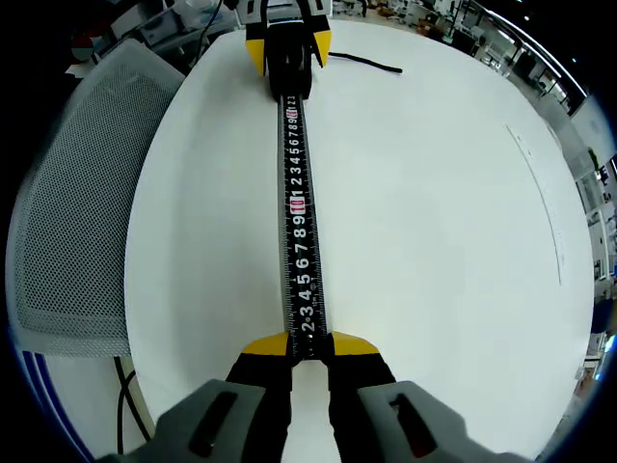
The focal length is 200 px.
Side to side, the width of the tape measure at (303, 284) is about 2.5 centimetres.
